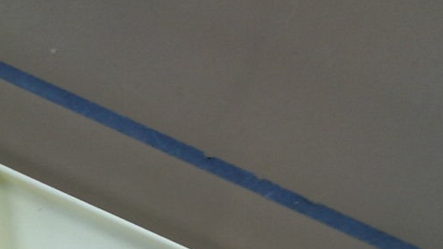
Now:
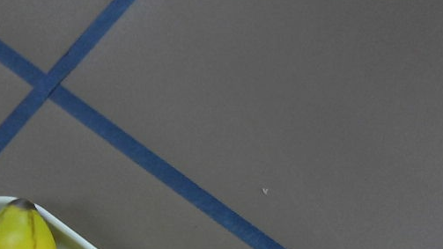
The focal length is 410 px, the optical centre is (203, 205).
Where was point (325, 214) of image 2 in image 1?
[110, 59]
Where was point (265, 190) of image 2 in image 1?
[53, 50]
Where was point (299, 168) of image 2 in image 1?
[82, 25]
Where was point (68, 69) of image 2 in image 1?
out of view
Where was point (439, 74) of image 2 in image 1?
out of view
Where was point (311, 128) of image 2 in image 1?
out of view
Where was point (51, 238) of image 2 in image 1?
out of view
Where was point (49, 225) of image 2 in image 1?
out of view
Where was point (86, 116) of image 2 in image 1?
out of view
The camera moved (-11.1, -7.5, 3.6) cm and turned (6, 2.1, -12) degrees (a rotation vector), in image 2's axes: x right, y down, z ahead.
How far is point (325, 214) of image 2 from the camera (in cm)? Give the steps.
Match in image 1: (110, 59)
Lens distortion: small
Corrected for the turn = (110, 59) rotated by (-6, -2.1, 12) degrees = (125, 88)
Disparity in x = 125 - 325 = -200 px
Pixels from centre = 125 - 203 = -78 px
Depth = (focal length * move right - pixels from centre * move ahead) / disparity = (410 * (-11.1) - (-78) * 3.6) / (-200) = (-4551 - (-280.8)) / (-200) = -4270.2 / (-200) = 21.4 cm
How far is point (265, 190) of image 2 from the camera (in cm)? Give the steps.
Match in image 1: (53, 50)
Lens distortion: small
Corrected for the turn = (53, 50) rotated by (-6, -2.1, 12) degrees = (72, 67)
Disparity in x = 72 - 265 = -193 px
Pixels from centre = 72 - 203 = -131 px
Depth = (focal length * move right - pixels from centre * move ahead) / disparity = (410 * (-11.1) - (-131) * 3.6) / (-193) = (-4551 - (-471.6)) / (-193) = -4079.4 / (-193) = 21.1 cm
